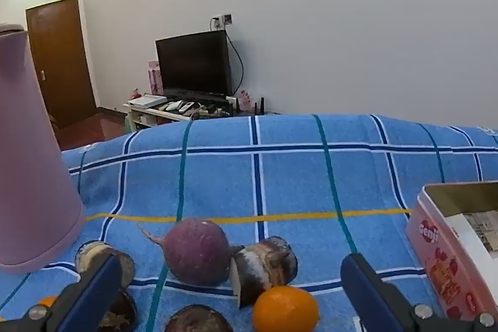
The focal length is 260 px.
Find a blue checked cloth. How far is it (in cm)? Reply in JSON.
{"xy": [279, 168], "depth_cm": 27.2}
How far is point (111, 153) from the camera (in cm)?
31.1
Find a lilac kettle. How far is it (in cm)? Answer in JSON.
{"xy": [8, 172], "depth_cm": 17.0}
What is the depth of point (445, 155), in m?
0.252
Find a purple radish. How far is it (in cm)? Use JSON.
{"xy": [195, 248], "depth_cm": 16.7}
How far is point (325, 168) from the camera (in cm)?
26.7
